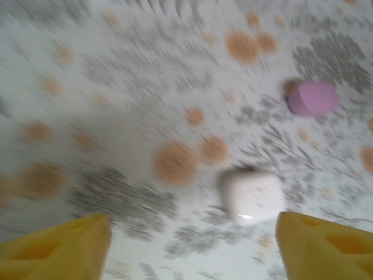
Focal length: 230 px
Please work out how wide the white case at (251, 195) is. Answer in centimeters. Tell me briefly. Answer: The white case at (251, 195): about 5.8 cm.
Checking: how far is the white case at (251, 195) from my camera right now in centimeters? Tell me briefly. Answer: The camera is 20.1 cm from the white case at (251, 195).
